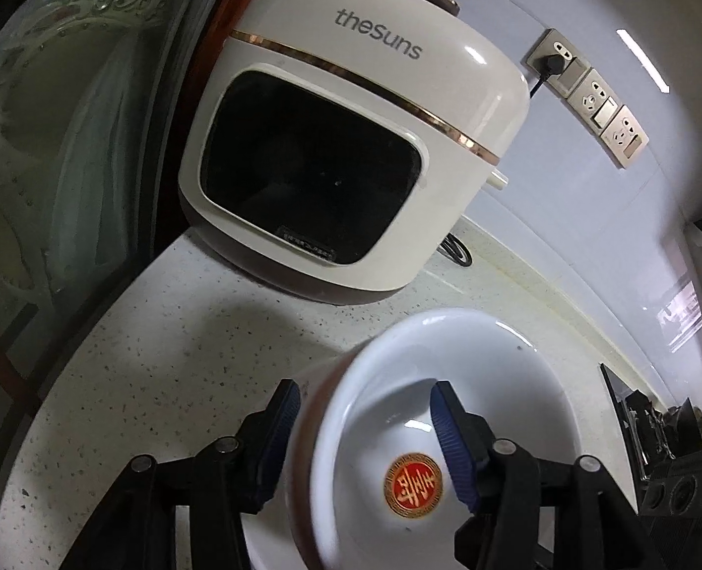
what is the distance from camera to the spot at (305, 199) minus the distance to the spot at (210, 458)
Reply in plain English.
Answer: The additional distance from the camera to the spot at (305, 199), beyond the spot at (210, 458), is 3.0 inches.
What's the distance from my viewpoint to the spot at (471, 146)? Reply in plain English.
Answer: Along the camera's viewing axis, the spot at (471, 146) is 5.3 inches out.
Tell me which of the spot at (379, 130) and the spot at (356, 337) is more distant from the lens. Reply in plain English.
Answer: Of the spot at (379, 130) and the spot at (356, 337), the more remote from the camera is the spot at (356, 337).
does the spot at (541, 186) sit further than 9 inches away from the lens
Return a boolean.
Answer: true
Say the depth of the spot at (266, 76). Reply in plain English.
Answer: The z-distance from the camera to the spot at (266, 76) is 4.4 inches.
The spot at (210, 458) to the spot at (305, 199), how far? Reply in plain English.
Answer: Taking depth into account, the spot at (210, 458) and the spot at (305, 199) are 4.6 inches apart.
